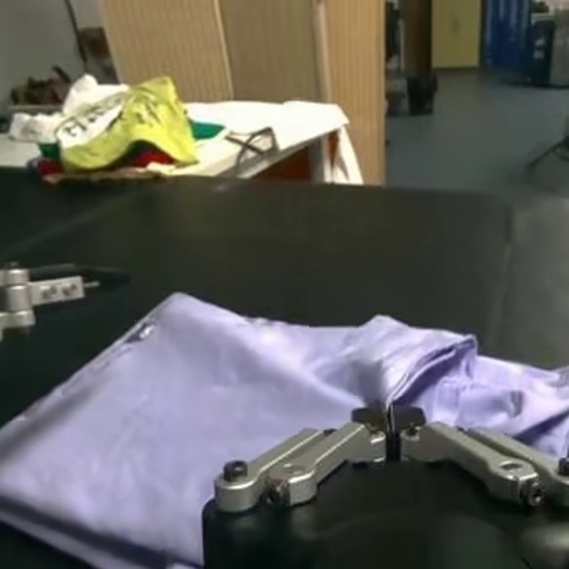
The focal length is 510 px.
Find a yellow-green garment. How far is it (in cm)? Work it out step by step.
Location: (99, 135)
Edges: (59, 142), (187, 118)
Span in pixels = √((187 − 59)² + (142 − 118)²) = 130 px
True span ≈ 20.1 cm
Depth = focal length × true span ÷ span in pixels = 510 × 20.1 ÷ 130 = 78.9 cm
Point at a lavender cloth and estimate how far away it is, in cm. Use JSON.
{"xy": [96, 473], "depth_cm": 24.3}
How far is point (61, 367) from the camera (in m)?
0.38
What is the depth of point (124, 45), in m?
2.21
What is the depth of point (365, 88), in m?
2.46
